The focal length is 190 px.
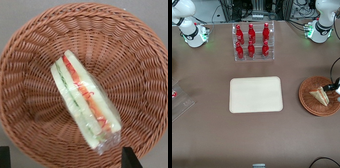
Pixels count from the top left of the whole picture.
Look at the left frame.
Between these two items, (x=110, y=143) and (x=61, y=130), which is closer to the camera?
(x=110, y=143)

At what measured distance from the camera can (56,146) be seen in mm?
364

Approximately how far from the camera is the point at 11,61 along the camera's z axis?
0.29 meters

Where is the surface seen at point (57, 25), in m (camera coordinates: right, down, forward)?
(-0.040, -0.088, 0.285)

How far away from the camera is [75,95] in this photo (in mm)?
271

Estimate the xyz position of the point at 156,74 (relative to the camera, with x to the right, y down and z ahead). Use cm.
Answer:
(11.7, -1.6, 30.9)

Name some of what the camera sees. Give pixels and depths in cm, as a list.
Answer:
- sandwich [85,101]: 26.2 cm
- basket [21,67]: 31.9 cm

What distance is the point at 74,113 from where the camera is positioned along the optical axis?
26.2cm

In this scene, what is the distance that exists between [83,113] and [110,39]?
0.14 meters

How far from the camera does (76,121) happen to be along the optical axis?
0.841ft

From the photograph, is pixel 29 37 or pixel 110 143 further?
pixel 29 37

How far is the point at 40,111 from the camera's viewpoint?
35.4cm

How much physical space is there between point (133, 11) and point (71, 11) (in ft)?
0.38

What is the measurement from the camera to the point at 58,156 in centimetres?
35.3

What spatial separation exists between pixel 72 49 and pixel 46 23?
6.6 cm

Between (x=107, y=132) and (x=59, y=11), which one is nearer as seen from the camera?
(x=107, y=132)

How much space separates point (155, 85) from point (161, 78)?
19 mm

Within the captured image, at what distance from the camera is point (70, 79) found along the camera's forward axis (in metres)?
0.28
